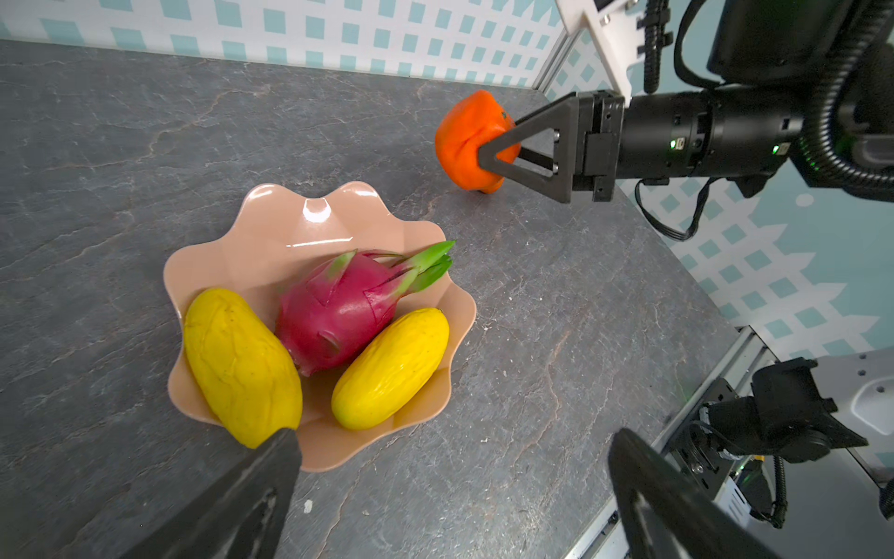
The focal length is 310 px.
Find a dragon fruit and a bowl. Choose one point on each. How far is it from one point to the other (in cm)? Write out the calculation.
Dragon fruit: at (336, 309), depth ~ 24.4 cm
Bowl: at (290, 231), depth ~ 31.9 cm
Offset across the image ~ 10.0 cm
Depth offset = 31.9 - 24.4 = 7.5 cm
Total distance = sqrt(offset across the image**2 + depth offset**2) = sqrt(10.0**2 + 7.5**2) = 12.5 cm
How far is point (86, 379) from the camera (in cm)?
23.7
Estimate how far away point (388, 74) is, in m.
0.65
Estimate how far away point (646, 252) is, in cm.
63.3
